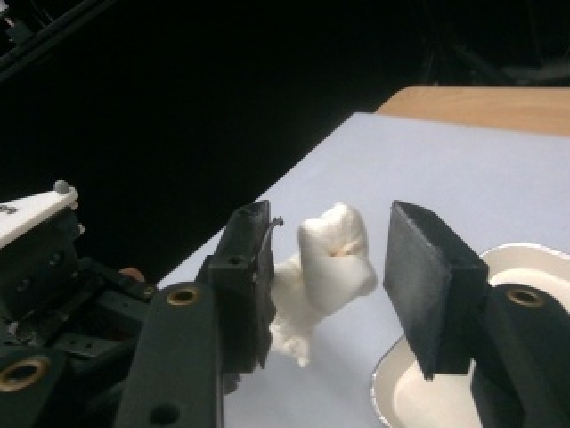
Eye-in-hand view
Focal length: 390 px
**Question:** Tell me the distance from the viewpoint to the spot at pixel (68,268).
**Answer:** Estimated at 21.0 centimeters.

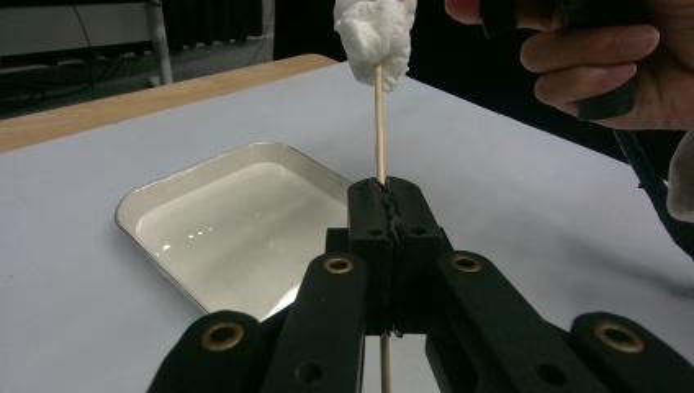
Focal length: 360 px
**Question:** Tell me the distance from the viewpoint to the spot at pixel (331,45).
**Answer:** Estimated at 114.0 centimeters.

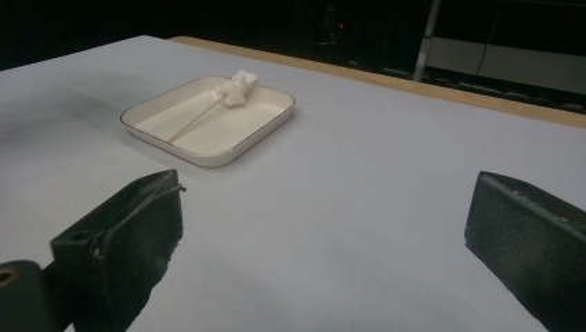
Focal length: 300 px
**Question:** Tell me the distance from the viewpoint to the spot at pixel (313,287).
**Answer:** Estimated at 18.0 centimeters.

